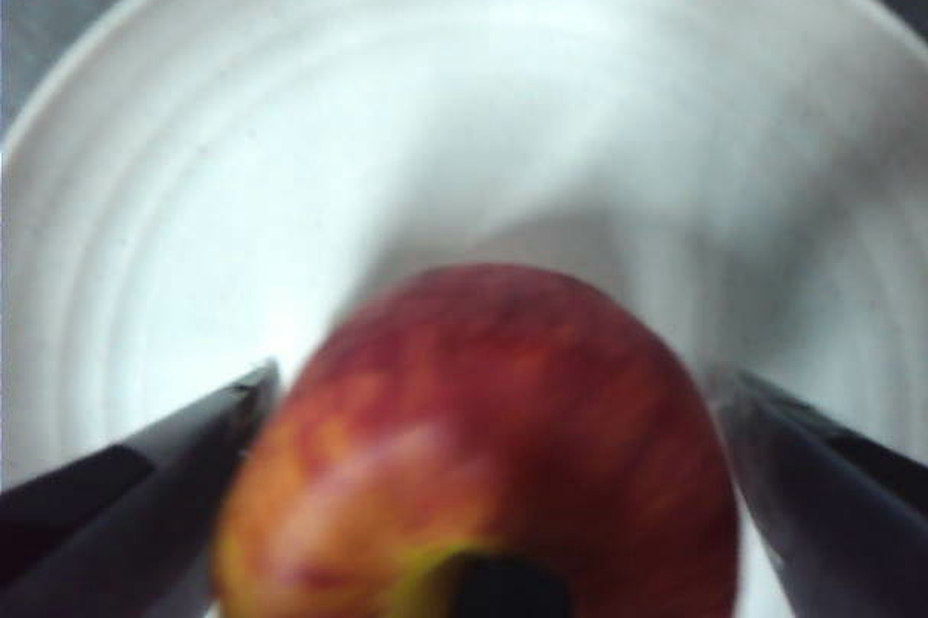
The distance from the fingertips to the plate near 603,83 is 6 centimeters.
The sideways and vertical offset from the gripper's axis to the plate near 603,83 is 2 centimeters to the right and 5 centimeters up.
